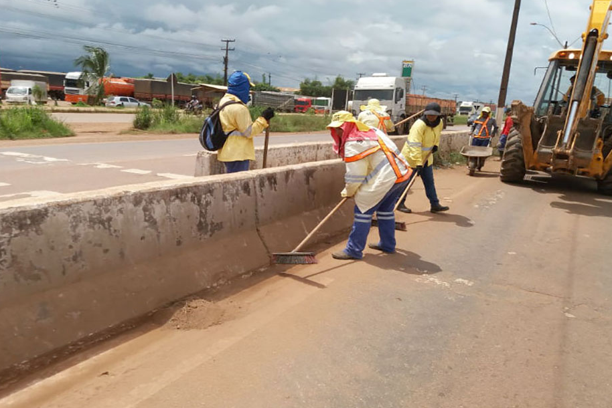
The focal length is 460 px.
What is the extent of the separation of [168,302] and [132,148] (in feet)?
36.3

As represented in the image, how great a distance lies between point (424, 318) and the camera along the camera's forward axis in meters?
3.61

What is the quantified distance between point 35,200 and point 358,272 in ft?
9.46

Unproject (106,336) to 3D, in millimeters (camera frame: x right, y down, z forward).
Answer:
(-1297, 858, 2949)

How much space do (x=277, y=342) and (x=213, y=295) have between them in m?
0.85

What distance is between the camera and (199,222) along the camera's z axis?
3.81m

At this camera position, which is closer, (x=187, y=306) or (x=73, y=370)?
(x=73, y=370)

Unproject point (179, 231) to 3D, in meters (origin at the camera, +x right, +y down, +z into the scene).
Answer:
(-1.00, 0.22, 3.61)

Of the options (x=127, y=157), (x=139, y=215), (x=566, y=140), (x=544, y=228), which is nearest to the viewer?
(x=139, y=215)

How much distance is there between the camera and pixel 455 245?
571cm

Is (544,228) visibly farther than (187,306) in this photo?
Yes

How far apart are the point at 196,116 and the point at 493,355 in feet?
71.3

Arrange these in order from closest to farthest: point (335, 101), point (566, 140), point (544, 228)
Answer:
point (544, 228) < point (566, 140) < point (335, 101)

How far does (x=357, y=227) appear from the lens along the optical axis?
4810mm

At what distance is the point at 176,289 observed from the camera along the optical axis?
3484mm

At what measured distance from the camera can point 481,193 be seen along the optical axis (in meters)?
9.53

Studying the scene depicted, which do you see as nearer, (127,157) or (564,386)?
(564,386)

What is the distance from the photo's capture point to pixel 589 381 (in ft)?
9.43

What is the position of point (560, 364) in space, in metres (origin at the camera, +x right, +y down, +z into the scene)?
(1.69, 1.07, 3.04)

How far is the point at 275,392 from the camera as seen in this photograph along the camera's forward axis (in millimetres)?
2535

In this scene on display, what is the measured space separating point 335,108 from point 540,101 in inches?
1071

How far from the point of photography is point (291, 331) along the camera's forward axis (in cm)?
323

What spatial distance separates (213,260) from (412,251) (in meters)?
2.55
